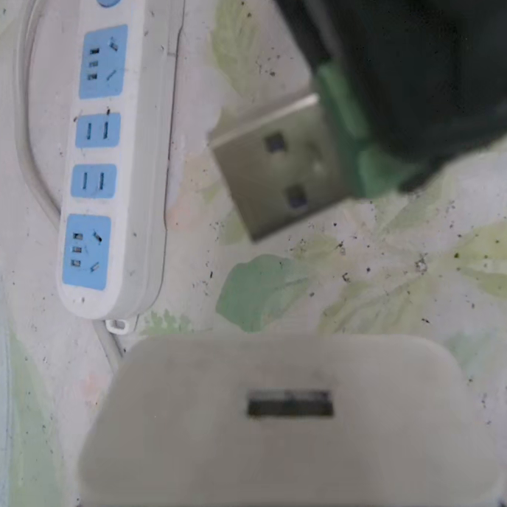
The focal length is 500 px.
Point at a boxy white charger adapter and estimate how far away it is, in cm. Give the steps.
Position in the image: (289, 463)
Edges: (82, 495), (500, 495)
Apparent size = 500 − 82 = 418 px
Actual size ≈ 5.4 cm
Distance = focal length × actual size / apparent size = 500 × 5.4 / 418 = 6.5 cm
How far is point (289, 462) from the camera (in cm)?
6.8
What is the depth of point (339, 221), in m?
0.212
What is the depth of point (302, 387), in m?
0.080
